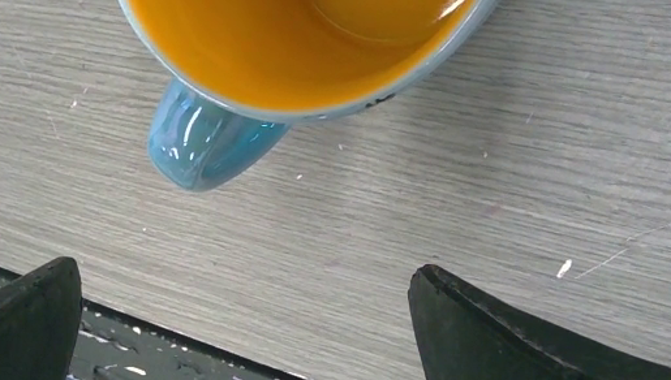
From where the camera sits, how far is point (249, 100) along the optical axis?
0.389 feet

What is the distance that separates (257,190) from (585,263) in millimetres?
137

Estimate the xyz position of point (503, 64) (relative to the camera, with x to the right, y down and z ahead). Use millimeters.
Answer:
(59, -45, 213)

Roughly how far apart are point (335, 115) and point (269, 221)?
0.154 m

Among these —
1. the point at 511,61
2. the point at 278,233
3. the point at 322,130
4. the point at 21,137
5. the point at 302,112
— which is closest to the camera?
the point at 302,112

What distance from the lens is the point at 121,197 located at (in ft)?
0.923

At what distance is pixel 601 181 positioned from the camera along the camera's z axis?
0.217 meters

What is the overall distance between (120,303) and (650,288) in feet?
0.830

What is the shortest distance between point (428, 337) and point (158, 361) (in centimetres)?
22.2

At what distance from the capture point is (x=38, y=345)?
111 mm

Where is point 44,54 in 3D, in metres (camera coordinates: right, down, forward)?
(-0.145, -0.068, 0.265)

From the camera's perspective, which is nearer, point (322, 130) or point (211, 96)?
point (211, 96)

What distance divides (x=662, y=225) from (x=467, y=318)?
0.448ft

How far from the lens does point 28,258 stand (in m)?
0.316

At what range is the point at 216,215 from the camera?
0.268 meters

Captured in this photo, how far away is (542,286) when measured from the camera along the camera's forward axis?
23.7 centimetres

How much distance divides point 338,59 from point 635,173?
0.113 m

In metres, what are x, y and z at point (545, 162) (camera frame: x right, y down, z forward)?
(0.076, -0.010, 0.220)

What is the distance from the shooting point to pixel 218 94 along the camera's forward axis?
0.389 ft

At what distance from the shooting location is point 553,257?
0.232 meters

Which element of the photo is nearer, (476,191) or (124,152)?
(476,191)

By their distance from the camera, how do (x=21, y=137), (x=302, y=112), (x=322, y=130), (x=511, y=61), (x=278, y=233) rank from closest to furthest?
(x=302, y=112) < (x=511, y=61) < (x=322, y=130) < (x=278, y=233) < (x=21, y=137)
